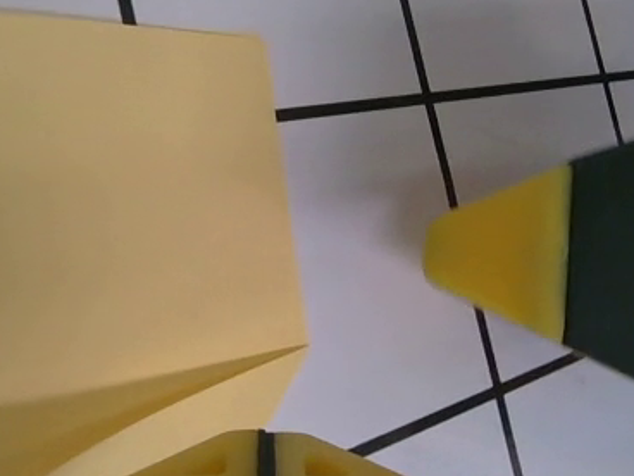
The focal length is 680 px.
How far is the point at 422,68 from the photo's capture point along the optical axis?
0.234 metres

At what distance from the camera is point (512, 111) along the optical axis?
0.840 ft

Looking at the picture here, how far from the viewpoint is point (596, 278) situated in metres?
0.134

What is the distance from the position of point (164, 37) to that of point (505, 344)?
150 mm

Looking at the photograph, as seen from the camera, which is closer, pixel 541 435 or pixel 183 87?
pixel 183 87

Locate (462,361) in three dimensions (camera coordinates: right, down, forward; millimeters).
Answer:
(47, 40, 227)

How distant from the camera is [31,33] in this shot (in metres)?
0.162

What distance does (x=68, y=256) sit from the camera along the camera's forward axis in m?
0.161

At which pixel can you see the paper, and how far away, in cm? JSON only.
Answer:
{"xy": [99, 199], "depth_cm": 16.7}

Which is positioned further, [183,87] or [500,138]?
[500,138]

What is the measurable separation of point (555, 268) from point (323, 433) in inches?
3.47

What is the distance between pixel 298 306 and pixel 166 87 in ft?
0.233

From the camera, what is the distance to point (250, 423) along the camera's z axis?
0.598 feet

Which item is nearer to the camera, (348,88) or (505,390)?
(348,88)

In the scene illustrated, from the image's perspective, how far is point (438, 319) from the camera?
223mm

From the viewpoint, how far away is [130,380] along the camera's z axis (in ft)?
0.543

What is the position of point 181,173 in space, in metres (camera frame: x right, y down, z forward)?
(-0.036, -0.017, 0.180)
